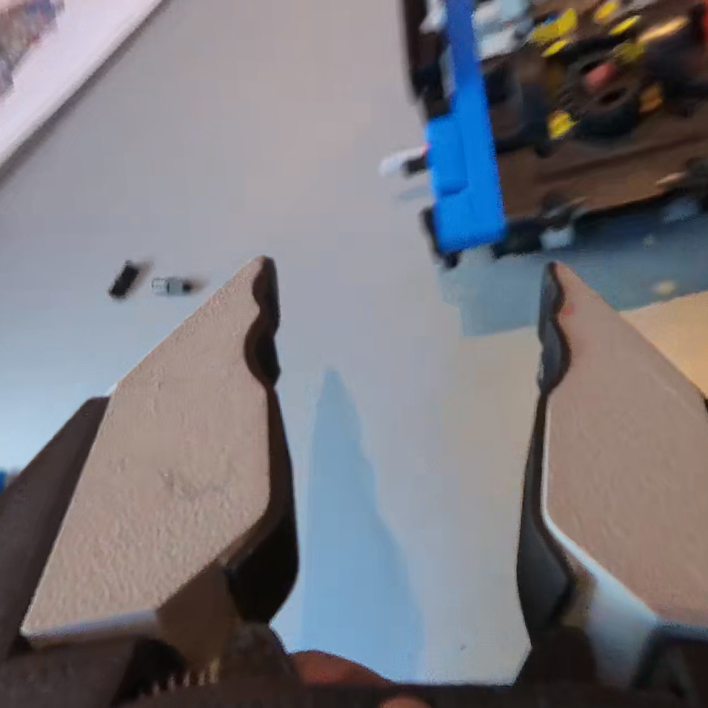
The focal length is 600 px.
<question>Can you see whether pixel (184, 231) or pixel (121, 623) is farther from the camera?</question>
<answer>Pixel (184, 231)</answer>
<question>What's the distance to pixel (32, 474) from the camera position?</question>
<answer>Approximately 8.4 centimetres</answer>
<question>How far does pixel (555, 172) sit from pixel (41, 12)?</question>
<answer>Approximately 32.6 centimetres</answer>
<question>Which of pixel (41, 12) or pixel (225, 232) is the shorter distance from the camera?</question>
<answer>Pixel (225, 232)</answer>
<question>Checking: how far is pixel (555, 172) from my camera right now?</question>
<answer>Approximately 14.8 centimetres</answer>
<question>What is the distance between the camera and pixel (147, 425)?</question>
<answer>Approximately 9.0 centimetres</answer>
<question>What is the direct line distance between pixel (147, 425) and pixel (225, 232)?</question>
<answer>Approximately 16.4 centimetres</answer>
